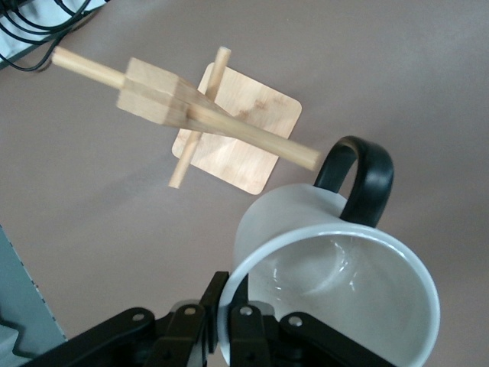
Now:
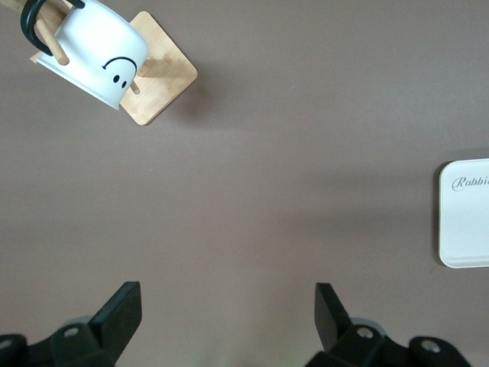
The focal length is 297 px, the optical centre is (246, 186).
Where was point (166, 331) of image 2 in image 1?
out of view
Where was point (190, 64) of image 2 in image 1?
[290, 99]
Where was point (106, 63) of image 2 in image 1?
moved
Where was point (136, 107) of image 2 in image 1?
[244, 176]
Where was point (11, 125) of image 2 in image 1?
[109, 255]
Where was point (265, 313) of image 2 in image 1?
out of view
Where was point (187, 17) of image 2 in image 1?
[263, 47]
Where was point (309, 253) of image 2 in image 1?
out of view
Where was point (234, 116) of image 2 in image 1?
[364, 136]
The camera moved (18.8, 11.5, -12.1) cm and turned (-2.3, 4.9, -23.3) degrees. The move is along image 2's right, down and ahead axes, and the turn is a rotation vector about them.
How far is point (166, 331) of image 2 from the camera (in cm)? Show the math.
In image 1: out of view, so can't triangulate
Estimated depth ≈ 66.6 cm
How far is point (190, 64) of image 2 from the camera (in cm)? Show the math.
In image 1: (290, 99)
Lens distortion: small
Corrected for the turn = (290, 99) rotated by (2.3, -4.9, 23.3) degrees = (298, 107)
Disparity in x = 298 - 190 = 108 px
Pixels from centre = 298 - 246 = 52 px
Depth = (focal length · move right - pixels from centre · move ahead) / disparity = (297 · 18.8 - 52 · (-12.1)) / 108 = (5583.6 - (-629.2)) / 108 = 6212.8 / 108 = 57.5 cm
